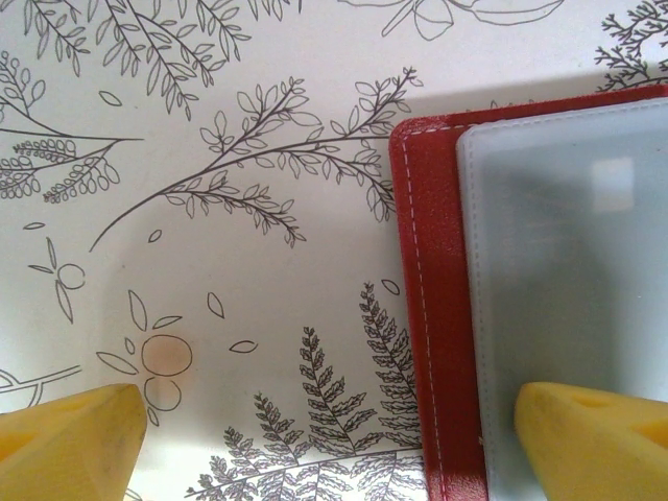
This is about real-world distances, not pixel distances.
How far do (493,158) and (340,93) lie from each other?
3.7 centimetres

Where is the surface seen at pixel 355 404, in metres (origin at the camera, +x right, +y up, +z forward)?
(0.004, -0.038, 0.101)

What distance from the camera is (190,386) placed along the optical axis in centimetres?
10.1

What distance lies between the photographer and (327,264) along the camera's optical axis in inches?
3.84

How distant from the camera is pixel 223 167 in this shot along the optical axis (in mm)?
96

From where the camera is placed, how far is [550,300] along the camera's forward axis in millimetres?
89

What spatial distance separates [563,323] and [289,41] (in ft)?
0.291

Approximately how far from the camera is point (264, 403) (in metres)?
0.101

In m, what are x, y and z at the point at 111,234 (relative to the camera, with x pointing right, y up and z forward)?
(-0.055, 0.004, 0.098)

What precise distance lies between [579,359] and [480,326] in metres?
0.024

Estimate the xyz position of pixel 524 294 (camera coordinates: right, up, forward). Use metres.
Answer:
(0.041, -0.010, 0.089)

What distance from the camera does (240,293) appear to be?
0.099m

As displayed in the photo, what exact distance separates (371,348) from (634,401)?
0.179 feet

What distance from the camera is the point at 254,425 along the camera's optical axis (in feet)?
0.334

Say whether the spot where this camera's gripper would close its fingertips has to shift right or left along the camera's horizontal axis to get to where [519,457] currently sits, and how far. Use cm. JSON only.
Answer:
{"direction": "right", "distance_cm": 4.2}

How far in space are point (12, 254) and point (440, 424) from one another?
11.3 centimetres

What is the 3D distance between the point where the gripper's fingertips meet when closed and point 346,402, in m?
0.008

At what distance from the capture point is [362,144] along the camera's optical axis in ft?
0.311

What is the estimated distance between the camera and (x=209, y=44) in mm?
94

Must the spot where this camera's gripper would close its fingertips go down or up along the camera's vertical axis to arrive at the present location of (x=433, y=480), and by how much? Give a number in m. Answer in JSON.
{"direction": "down", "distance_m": 0.023}

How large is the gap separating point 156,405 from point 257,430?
0.026m

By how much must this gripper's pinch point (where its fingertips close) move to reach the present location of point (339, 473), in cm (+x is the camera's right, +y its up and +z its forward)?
(-0.1, -2.2, 0.9)
